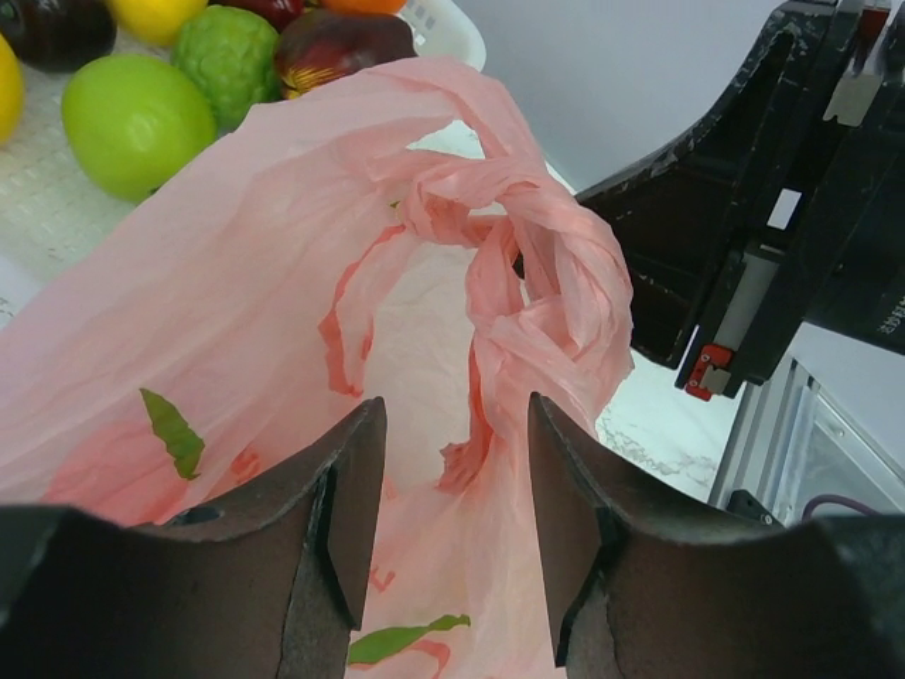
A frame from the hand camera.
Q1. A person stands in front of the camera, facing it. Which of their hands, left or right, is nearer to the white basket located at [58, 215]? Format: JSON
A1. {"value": "right"}

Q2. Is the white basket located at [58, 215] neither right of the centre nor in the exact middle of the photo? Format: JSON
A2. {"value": "yes"}

